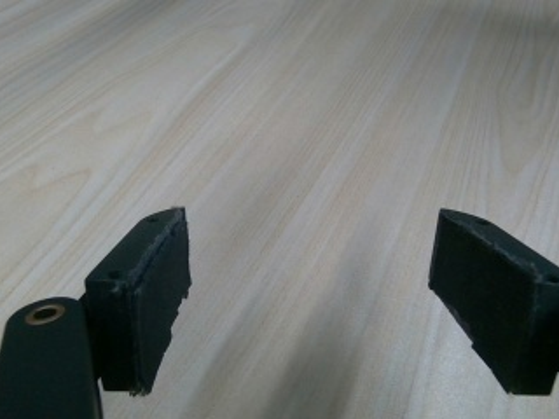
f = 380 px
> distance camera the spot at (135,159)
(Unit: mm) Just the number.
170
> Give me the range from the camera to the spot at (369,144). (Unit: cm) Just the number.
18.3
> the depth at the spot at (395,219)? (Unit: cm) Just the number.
16.1
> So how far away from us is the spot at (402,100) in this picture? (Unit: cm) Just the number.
20.1
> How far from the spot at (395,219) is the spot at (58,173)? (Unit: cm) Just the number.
14.6
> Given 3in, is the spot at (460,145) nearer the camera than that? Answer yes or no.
no
